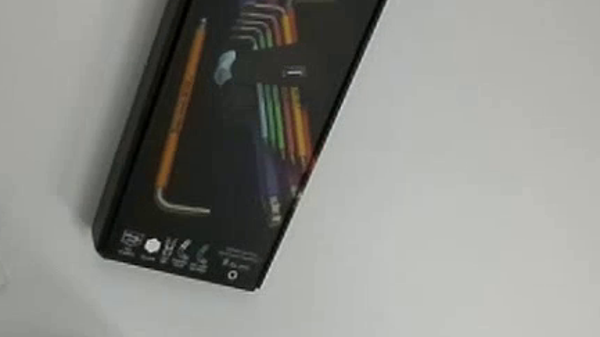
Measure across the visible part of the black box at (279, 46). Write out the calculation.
True size: about 9.7 cm
Edge pixels: (167, 6), (351, 73)
Apparent size = sqrt((351 - 167)^2 + (73 - 6)^2) = 196 px
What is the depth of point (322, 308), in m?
0.613
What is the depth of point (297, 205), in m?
0.539
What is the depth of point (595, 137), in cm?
58.3
